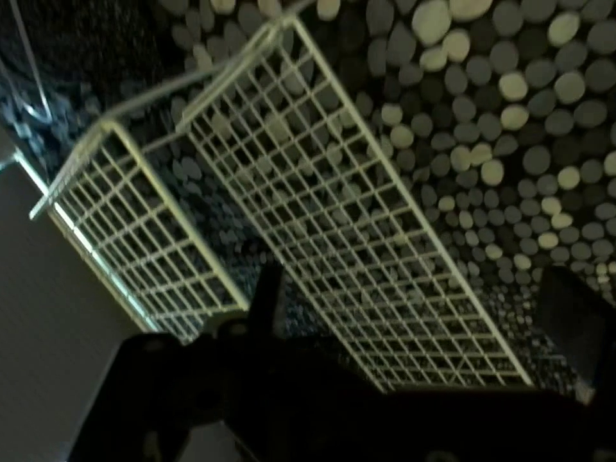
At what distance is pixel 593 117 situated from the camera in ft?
1.172

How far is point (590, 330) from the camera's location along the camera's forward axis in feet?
0.417

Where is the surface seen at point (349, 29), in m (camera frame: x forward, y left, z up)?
(0.400, -0.035, 0.171)

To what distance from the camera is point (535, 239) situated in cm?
46.7

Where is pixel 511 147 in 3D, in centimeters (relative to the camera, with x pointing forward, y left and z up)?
(40.8, -17.8, 7.3)

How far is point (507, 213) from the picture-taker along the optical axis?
0.461 metres

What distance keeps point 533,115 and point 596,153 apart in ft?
0.193

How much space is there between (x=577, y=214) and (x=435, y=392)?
396mm

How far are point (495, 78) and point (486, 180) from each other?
0.107m

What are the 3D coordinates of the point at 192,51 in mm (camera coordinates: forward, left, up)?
(450, 109, 170)

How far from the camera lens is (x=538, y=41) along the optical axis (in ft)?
1.106

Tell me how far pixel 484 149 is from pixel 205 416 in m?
0.381

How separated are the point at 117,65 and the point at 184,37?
10.2cm

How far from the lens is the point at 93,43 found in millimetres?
495

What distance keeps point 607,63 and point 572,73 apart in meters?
0.023

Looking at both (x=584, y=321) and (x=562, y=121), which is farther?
(x=562, y=121)

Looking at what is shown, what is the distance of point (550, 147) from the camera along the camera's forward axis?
392 mm

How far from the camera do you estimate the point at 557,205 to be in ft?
1.402

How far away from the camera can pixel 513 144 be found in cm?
40.5
